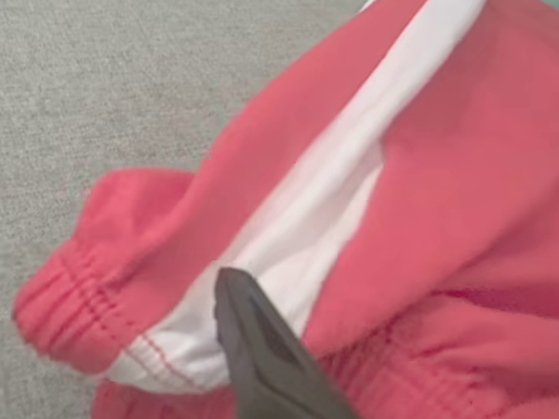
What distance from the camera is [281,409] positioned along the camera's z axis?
80 mm

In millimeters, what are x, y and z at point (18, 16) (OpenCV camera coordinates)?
(-98, -76, 225)

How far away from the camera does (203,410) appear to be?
111mm

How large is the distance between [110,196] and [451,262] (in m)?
0.065

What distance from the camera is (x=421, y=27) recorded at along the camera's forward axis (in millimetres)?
207

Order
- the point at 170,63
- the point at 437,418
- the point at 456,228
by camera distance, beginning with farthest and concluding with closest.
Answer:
the point at 170,63 → the point at 456,228 → the point at 437,418

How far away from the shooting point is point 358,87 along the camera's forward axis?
17.4 centimetres

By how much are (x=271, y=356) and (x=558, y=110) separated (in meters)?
0.169

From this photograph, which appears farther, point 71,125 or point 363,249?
point 71,125

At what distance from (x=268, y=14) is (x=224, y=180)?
16.3 cm

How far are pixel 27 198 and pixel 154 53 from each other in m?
0.089

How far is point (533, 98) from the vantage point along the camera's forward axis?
0.229m

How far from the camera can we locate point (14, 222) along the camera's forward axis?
0.509 feet

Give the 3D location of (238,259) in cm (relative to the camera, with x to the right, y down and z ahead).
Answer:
(-0.8, 1.0, 12.3)

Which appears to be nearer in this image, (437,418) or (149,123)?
(437,418)

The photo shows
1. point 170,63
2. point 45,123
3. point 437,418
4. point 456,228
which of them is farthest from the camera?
point 170,63

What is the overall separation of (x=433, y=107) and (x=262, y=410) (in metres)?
0.131

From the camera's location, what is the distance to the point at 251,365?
0.085 m

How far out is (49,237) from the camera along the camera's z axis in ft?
0.513

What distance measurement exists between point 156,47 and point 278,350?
0.558 ft

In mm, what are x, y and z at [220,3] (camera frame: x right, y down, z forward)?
(-25, -88, 270)

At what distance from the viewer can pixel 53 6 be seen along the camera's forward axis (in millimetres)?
237
